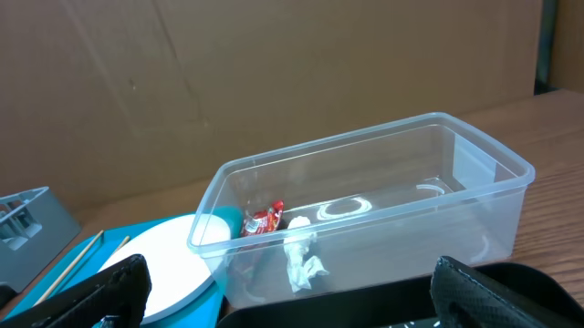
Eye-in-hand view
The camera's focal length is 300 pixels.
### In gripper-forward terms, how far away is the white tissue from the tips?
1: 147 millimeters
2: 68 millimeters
1

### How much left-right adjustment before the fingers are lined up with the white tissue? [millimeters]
13 millimeters right.

